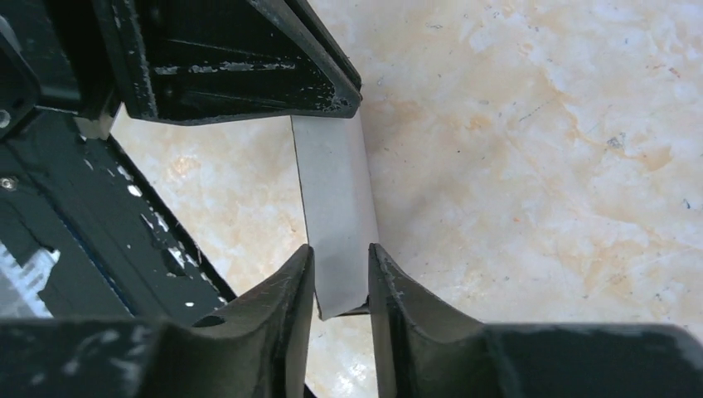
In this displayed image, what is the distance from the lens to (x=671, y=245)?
22.4cm

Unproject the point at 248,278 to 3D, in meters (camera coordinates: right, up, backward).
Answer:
(-0.075, -0.056, -0.259)

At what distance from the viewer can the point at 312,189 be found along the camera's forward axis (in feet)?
0.53

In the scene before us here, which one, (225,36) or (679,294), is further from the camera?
(679,294)

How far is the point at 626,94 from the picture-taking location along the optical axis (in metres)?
0.23

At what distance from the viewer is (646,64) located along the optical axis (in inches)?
8.88

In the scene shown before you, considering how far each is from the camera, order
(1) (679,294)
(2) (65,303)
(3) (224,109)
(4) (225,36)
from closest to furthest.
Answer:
(4) (225,36), (3) (224,109), (1) (679,294), (2) (65,303)

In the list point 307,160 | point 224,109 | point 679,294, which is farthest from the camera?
point 679,294

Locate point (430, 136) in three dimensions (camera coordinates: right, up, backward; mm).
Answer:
(53, 44, -242)

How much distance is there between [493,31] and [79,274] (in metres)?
0.35

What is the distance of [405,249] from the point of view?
9.65 inches

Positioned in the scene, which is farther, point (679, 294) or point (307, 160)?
point (679, 294)

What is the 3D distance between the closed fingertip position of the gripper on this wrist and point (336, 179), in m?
0.03

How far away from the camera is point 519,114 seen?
0.23m

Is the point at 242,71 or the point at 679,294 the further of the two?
the point at 679,294

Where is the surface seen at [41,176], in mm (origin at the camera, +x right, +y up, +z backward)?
(-240, 20, -274)

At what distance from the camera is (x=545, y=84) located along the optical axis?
233 millimetres

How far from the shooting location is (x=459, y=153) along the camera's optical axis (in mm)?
240

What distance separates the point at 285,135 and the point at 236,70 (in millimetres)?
128

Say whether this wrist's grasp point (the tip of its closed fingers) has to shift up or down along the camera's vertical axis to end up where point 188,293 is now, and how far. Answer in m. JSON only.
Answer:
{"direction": "down", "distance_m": 0.048}

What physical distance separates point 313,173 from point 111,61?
0.272 ft

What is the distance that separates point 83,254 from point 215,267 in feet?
0.34

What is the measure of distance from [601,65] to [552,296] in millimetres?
153

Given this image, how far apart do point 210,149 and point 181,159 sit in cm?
2.4

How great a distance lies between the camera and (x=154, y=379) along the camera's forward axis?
0.03 m

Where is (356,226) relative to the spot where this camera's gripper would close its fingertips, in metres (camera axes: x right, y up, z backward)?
(0.006, 0.009, -0.013)

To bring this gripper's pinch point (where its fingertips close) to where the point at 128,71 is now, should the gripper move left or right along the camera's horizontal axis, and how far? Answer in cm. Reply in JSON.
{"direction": "left", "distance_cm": 6.6}
